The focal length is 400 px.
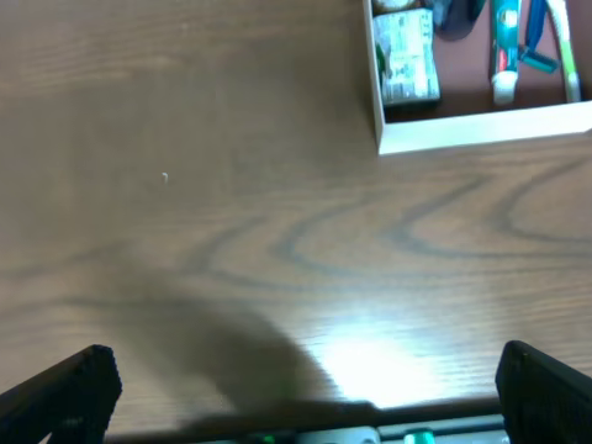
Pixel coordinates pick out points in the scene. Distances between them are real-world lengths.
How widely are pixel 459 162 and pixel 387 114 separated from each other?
82 mm

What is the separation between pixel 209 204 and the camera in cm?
41.5

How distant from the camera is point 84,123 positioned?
44.5 centimetres

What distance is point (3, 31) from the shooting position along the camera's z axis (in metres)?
0.47

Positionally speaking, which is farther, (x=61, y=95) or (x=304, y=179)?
(x=61, y=95)

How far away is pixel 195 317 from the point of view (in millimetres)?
409

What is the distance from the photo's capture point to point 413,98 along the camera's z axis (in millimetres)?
358

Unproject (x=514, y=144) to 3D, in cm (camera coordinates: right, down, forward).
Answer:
(20.4, -7.2, 37.0)

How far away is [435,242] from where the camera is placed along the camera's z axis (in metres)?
0.38

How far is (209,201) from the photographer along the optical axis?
0.41 meters

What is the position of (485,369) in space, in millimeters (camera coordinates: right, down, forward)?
(173, 135, 363)

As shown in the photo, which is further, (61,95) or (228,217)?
(61,95)

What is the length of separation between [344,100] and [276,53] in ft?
0.29

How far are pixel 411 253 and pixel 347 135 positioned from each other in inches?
5.16

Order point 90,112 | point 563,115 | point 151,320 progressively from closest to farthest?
point 563,115, point 151,320, point 90,112

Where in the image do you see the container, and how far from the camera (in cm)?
(518, 120), 30.3 cm

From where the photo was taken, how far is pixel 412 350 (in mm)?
374

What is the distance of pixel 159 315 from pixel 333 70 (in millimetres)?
307
